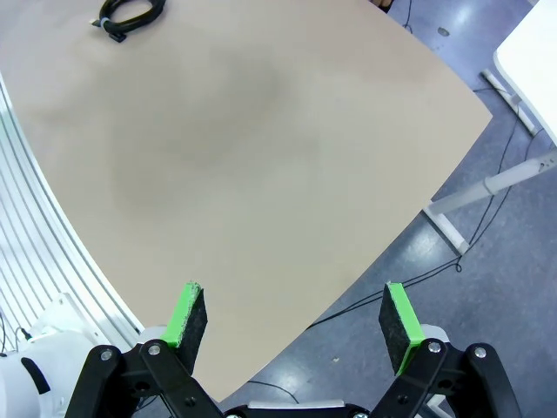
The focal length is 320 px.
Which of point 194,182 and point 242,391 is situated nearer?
point 194,182

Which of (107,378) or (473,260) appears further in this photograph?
(473,260)

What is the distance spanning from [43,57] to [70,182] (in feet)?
0.97

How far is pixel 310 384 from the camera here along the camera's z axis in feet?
3.82

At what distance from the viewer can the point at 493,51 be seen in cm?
150.4

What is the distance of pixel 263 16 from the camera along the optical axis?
0.44 m

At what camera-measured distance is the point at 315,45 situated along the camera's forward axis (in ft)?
1.42

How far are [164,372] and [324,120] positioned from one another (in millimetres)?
382

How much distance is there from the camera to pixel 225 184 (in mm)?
389

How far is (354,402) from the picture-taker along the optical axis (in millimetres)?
1151

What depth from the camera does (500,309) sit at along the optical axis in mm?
1234

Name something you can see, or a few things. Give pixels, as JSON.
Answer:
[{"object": "coiled cable", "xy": [130, 16]}]

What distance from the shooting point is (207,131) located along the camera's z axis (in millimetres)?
401

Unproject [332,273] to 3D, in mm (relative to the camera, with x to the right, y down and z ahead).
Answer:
(62, 71, 374)

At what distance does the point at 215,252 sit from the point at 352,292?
3.202 feet

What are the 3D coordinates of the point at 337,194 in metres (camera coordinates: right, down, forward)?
(0.071, -0.025, 0.392)

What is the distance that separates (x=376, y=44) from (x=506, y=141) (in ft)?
4.72

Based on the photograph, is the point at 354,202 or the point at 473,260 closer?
the point at 354,202
